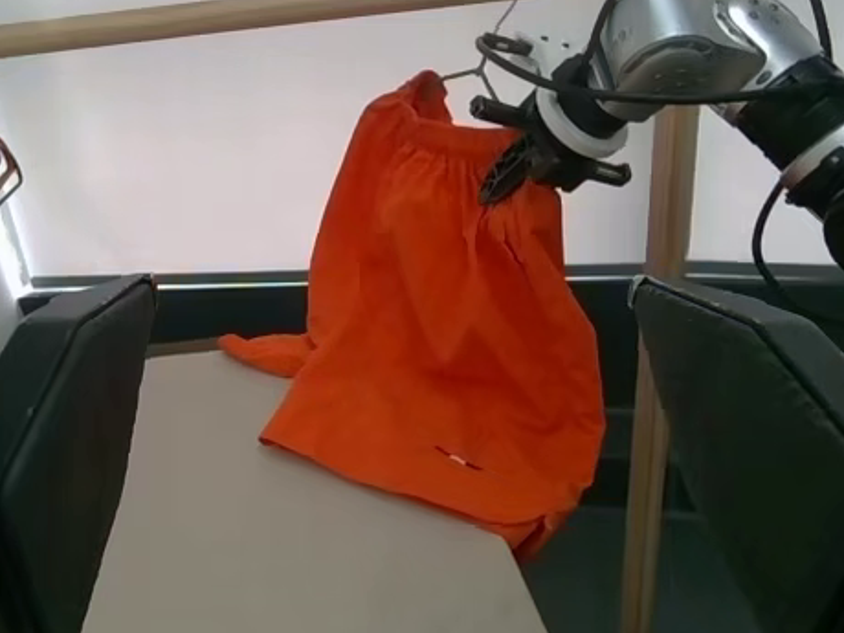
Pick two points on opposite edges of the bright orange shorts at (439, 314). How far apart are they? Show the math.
Real size: about 29.7 cm
Edge pixels: (318, 238), (602, 416)
Size in the image = sqrt((602 - 318)^2 + (416 - 238)^2) = 335 px
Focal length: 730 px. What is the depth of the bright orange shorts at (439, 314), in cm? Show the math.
Depth = focal length * real size / size in the image = 730 * 29.7 / 335 = 64.7 cm
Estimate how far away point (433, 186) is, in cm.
60.5
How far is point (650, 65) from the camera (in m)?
0.40
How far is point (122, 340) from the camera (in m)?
0.09
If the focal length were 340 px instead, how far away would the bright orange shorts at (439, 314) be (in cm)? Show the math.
Depth = focal length * real size / size in the image = 340 * 29.7 / 335 = 30.1 cm
